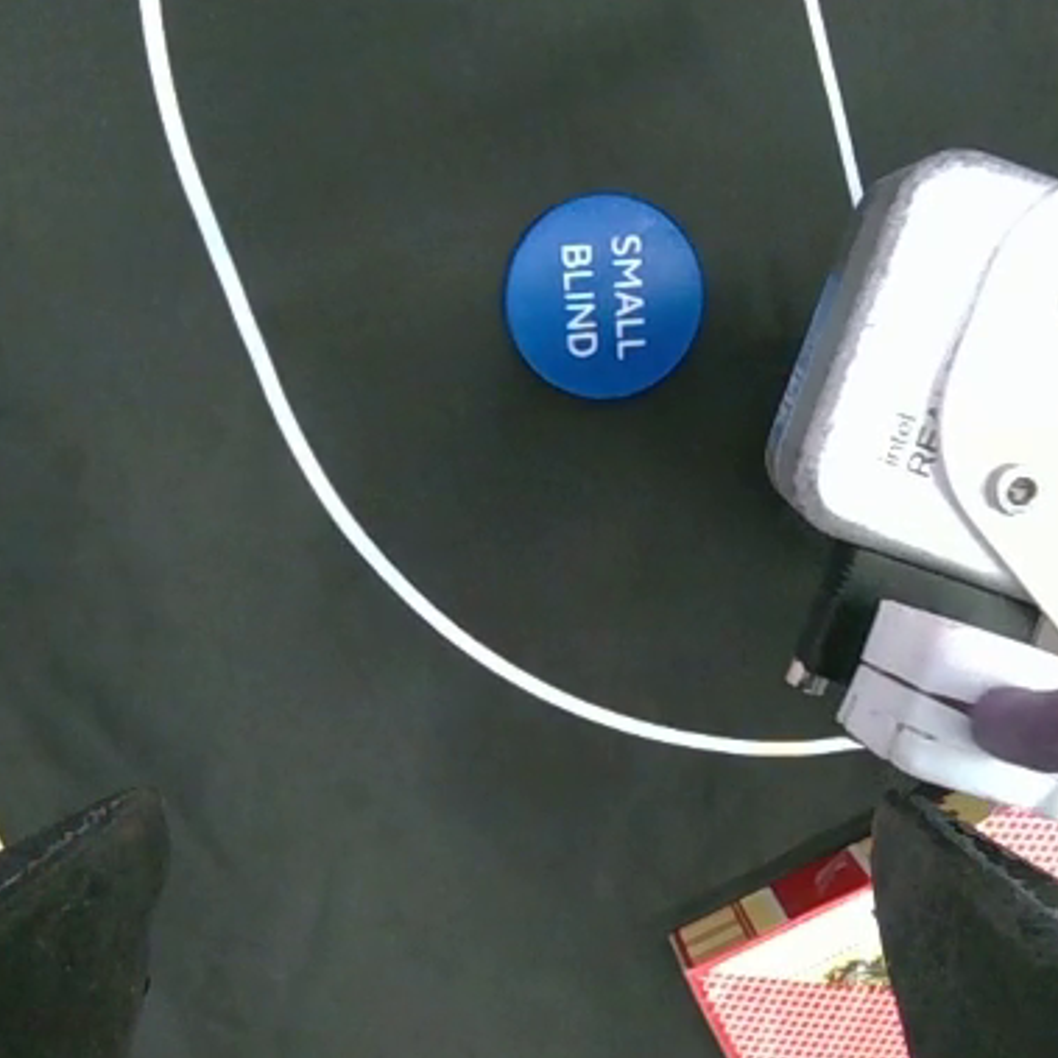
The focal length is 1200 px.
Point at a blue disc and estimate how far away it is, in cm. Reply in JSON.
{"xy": [601, 272], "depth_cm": 29.2}
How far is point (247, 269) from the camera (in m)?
0.283
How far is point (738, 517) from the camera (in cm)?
31.8
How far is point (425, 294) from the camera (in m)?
0.291
